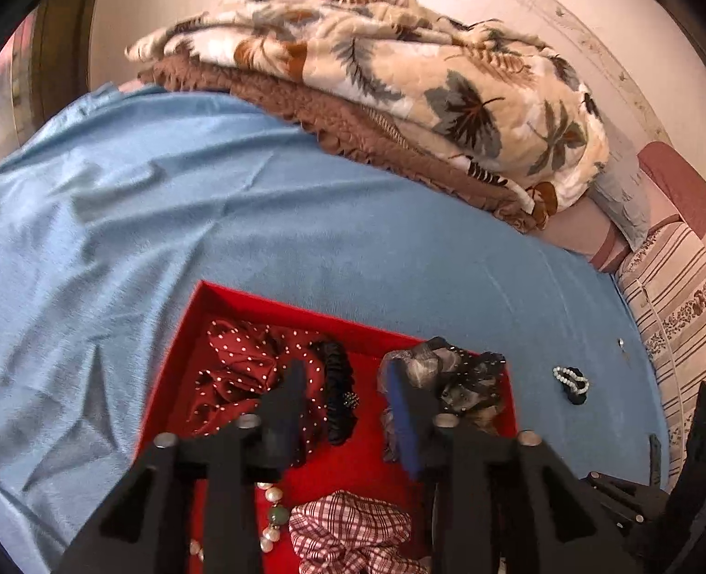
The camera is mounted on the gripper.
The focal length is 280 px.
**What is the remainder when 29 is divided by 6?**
5

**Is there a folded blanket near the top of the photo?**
Yes, there is.

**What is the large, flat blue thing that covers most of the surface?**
It is a blue cloth, like a bed sheet.

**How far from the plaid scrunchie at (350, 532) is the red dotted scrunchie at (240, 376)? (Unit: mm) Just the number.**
98

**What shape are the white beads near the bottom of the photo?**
The white beads are round.

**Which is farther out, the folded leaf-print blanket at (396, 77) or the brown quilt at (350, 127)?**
brown quilt

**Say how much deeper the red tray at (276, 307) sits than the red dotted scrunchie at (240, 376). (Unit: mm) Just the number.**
34

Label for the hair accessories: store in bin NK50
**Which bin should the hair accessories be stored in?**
Bin NK50

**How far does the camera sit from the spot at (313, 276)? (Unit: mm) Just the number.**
231

